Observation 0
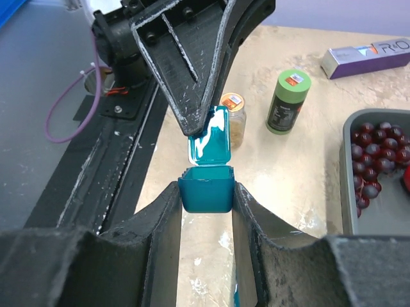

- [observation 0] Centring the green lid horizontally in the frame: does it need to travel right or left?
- left
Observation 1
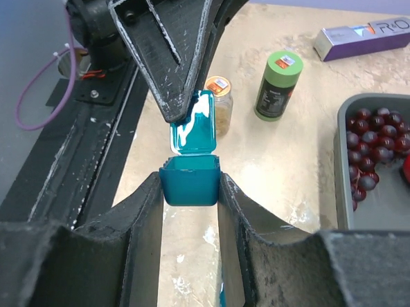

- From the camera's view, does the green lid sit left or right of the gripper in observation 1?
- right
